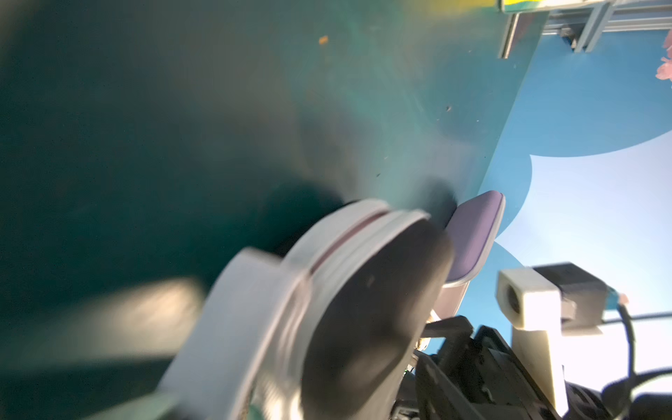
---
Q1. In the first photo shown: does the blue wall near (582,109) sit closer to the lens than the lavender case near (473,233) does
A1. No.

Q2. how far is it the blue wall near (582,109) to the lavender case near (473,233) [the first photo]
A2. Roughly 47.5 centimetres.

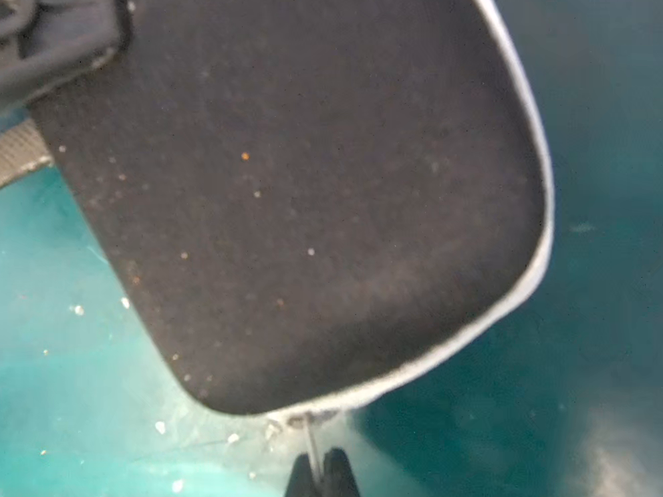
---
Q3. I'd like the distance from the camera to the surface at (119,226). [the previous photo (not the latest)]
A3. Roughly 4.7 centimetres.

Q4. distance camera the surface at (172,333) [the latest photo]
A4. Roughly 9.5 centimetres.

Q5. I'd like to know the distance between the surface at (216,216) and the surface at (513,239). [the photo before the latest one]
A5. Roughly 74.0 centimetres.

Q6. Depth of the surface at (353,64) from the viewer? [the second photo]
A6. Roughly 8.0 centimetres.

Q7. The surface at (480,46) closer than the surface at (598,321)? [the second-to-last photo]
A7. No.

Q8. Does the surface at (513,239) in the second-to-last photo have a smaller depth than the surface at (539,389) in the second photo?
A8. No.

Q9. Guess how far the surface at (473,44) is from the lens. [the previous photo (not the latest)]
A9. Roughly 17.4 centimetres.

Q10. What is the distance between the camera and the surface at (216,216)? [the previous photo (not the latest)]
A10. Roughly 6.3 centimetres.

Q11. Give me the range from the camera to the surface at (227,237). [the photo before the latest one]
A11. Roughly 6.8 centimetres.

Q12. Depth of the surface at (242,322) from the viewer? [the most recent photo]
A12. Roughly 9.1 centimetres.

